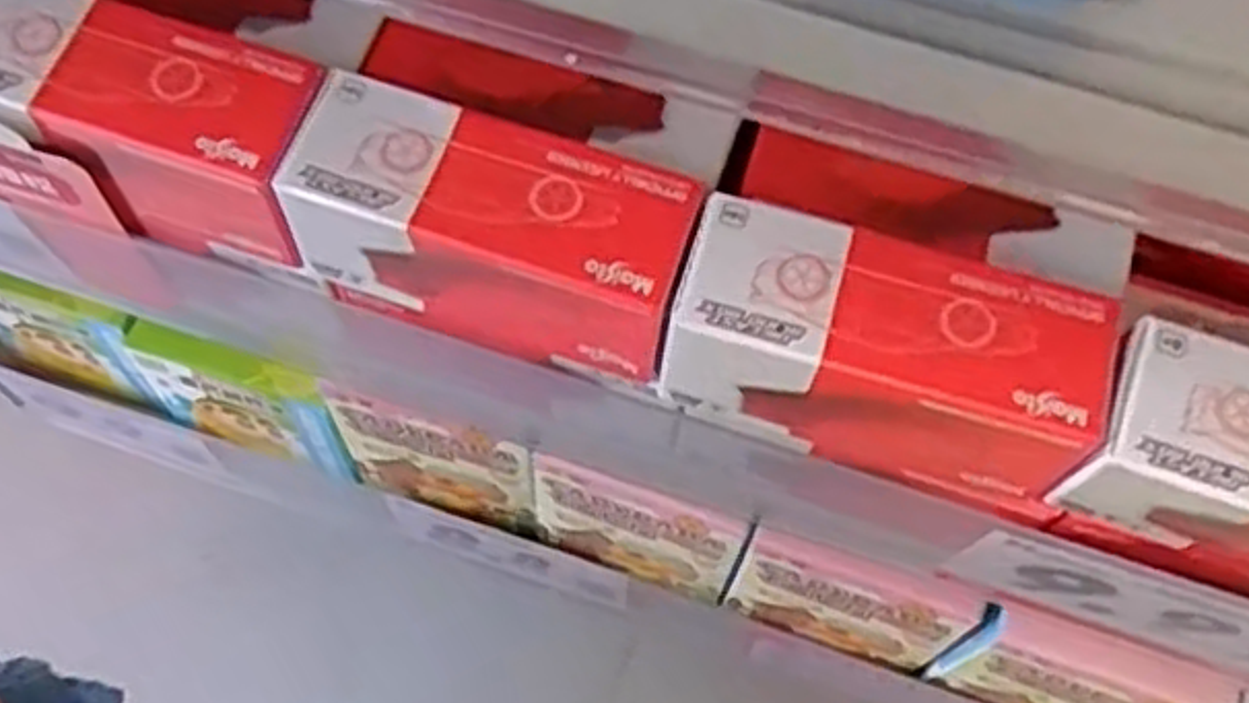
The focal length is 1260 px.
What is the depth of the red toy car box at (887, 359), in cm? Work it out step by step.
Endpoints: (676, 286), (1110, 416)
Actual span ≈ 9.7 cm
Apparent span = √((1110 − 676)² + (416 − 286)²) = 453 px
Distance = focal length × actual span ÷ apparent span = 1260 × 9.7 ÷ 453 = 27.0 cm
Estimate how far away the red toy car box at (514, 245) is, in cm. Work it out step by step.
Endpoints: (278, 168), (673, 287)
Actual span ≈ 9.2 cm
Apparent span = √((673 − 278)² + (287 − 168)²) = 413 px
Distance = focal length × actual span ÷ apparent span = 1260 × 9.2 ÷ 413 = 28.1 cm
